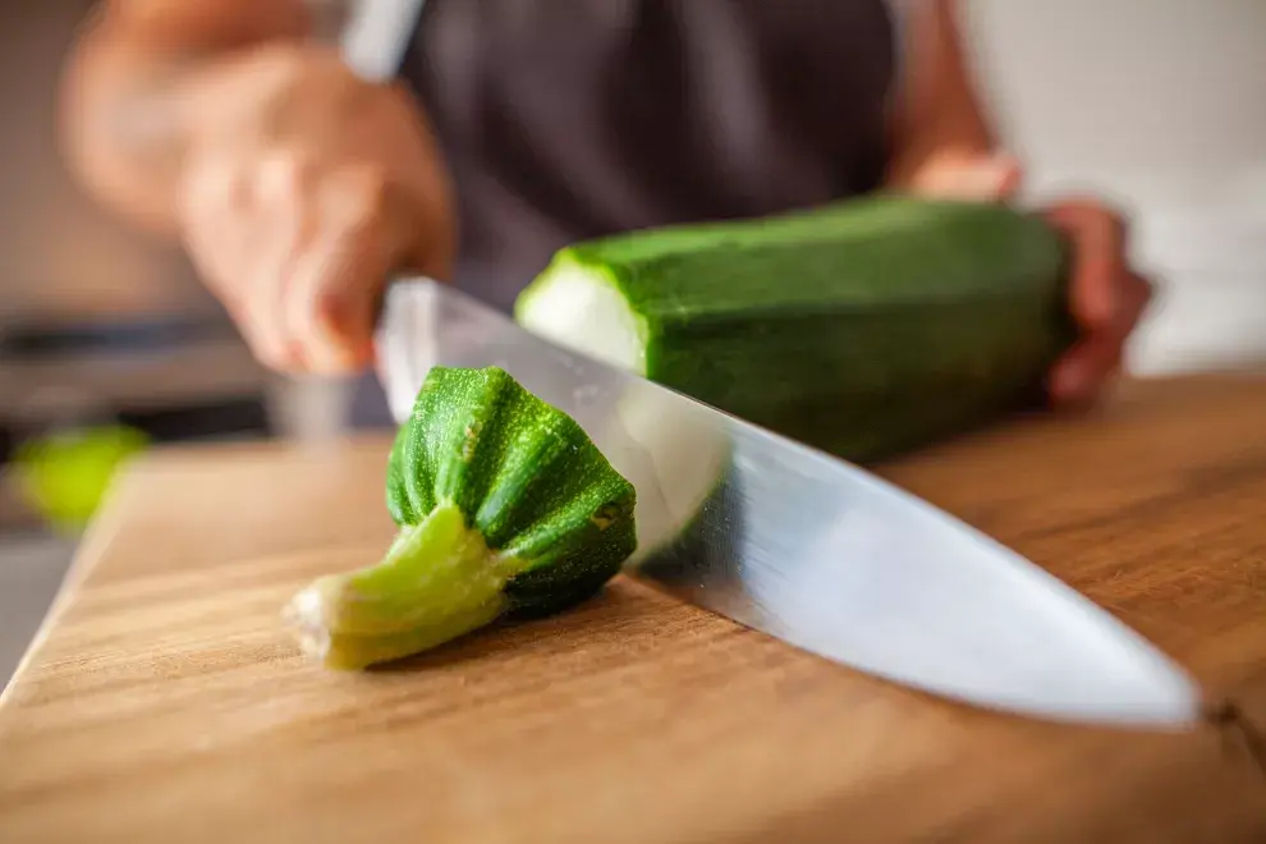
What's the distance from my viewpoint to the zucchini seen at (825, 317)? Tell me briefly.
Roughly 0.404 m from the viewpoint.

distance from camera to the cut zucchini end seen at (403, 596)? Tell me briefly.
Around 0.304 m.

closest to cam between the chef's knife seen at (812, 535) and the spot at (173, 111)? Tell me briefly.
It looks like the chef's knife seen at (812, 535) is nearer.

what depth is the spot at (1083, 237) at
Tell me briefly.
Maybe 0.530 m.

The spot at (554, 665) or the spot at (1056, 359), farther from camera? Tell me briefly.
Looks like the spot at (1056, 359).

